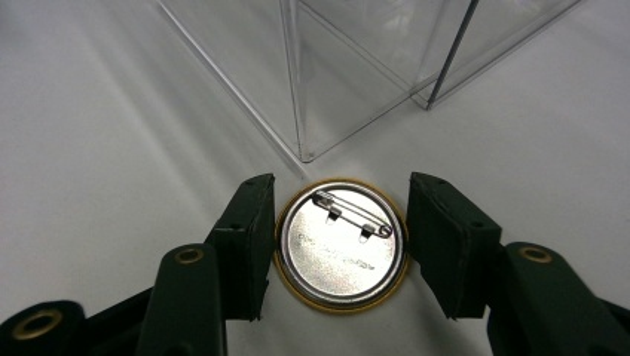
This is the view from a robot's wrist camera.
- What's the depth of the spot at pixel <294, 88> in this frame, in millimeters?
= 140
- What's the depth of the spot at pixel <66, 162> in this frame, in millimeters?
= 129
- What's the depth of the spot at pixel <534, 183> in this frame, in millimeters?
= 118
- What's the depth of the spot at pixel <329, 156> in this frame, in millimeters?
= 126
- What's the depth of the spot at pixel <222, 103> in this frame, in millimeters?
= 142
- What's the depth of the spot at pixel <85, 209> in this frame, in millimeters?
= 118
